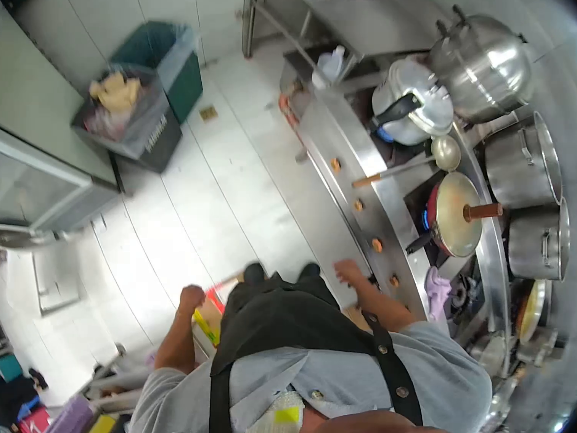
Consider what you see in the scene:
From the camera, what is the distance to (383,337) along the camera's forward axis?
256 millimetres

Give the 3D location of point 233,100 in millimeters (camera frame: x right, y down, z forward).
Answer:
(-346, -752, 1353)

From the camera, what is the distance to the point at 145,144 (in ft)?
2.918

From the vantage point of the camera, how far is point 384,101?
2.075 feet

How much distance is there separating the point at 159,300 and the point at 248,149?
105.1 cm

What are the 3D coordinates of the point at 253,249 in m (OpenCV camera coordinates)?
(-0.194, 0.183, 1.280)

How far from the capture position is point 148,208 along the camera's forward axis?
1186 millimetres

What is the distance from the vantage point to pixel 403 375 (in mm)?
182

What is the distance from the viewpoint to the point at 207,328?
1175 mm

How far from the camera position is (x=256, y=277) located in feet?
3.906

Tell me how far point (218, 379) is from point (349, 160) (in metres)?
0.714

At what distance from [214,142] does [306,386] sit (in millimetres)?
1361

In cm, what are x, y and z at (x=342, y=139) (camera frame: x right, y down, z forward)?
(17.6, -24.5, 71.3)

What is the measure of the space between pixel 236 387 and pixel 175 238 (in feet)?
3.859

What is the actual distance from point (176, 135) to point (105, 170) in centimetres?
46.1

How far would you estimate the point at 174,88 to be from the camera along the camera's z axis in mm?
958

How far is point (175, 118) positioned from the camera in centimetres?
108.5

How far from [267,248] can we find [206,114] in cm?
94.2
